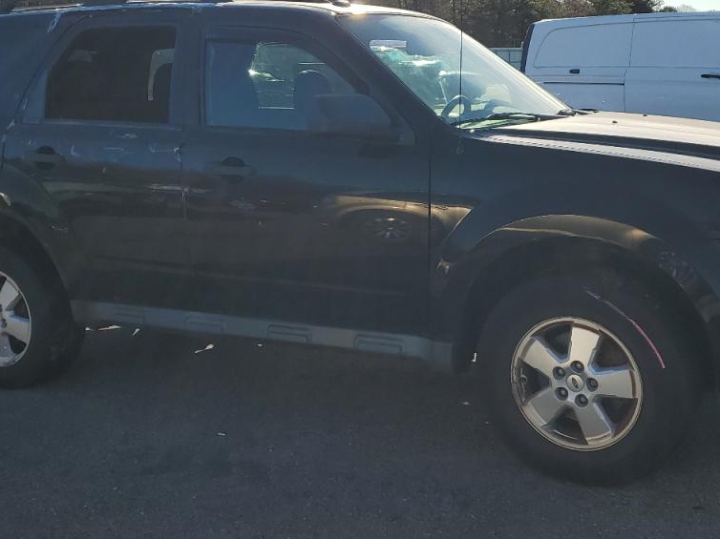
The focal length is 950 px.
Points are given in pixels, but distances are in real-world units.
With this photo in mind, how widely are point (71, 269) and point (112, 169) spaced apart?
58 centimetres

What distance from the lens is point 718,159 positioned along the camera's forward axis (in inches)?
144

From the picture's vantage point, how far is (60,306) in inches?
197

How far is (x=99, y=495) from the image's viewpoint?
391 centimetres

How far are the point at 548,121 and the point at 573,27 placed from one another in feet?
26.5

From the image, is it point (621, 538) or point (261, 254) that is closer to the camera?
point (621, 538)

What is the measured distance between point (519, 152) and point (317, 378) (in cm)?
198

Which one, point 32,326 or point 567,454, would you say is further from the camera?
point 32,326

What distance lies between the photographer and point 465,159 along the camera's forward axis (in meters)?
3.86

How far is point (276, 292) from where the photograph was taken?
430 cm

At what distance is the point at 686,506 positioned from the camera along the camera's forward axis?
3.58 meters

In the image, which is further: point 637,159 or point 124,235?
point 124,235

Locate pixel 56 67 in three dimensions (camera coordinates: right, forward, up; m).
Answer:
(-1.55, 4.93, 1.04)

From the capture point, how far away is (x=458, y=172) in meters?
3.86

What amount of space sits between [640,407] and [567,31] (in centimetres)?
925

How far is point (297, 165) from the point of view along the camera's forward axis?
4.16 m

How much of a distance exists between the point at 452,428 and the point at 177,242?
1550 mm

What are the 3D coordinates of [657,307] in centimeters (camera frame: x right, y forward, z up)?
(112, 353, -14)

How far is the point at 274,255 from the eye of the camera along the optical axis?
426 centimetres

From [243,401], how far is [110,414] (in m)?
0.65

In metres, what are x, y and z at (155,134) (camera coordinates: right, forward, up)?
(-0.97, 4.56, 0.65)
